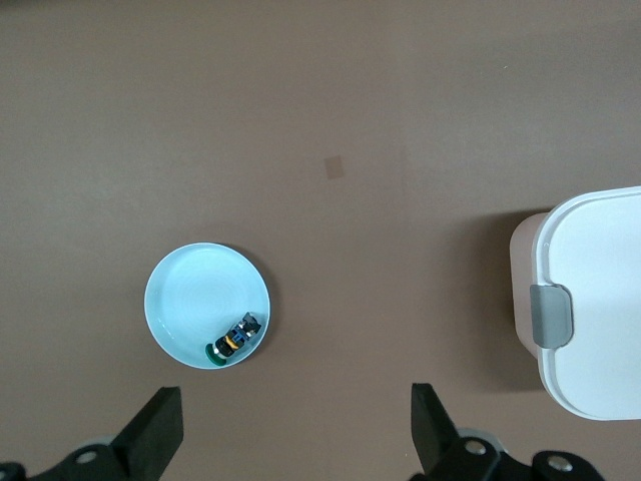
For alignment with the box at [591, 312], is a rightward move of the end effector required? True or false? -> true
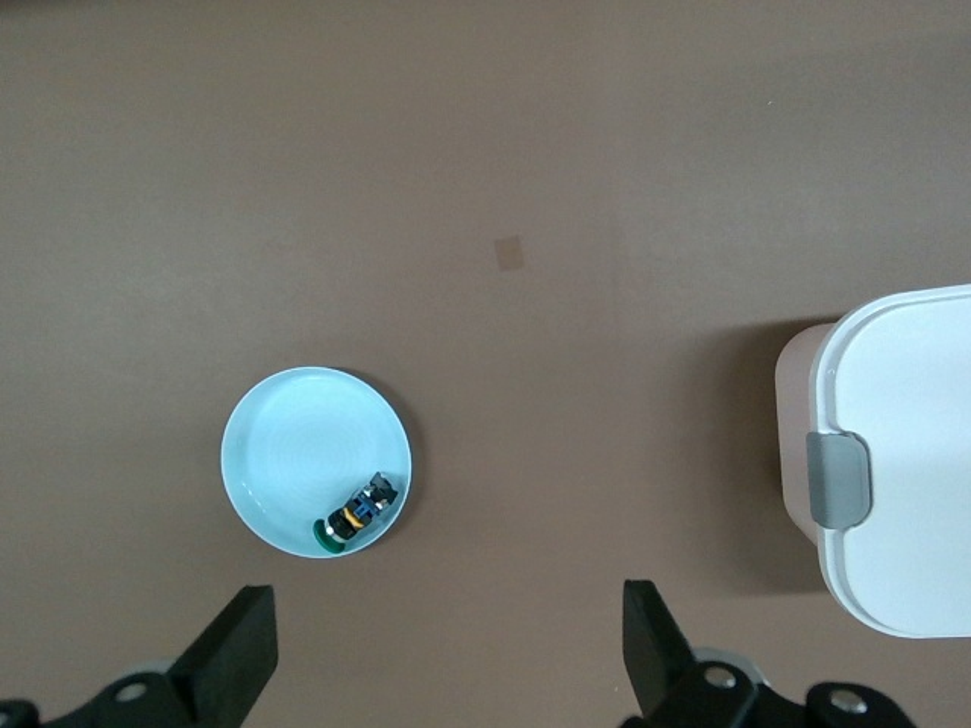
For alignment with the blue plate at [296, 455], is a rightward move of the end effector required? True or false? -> false
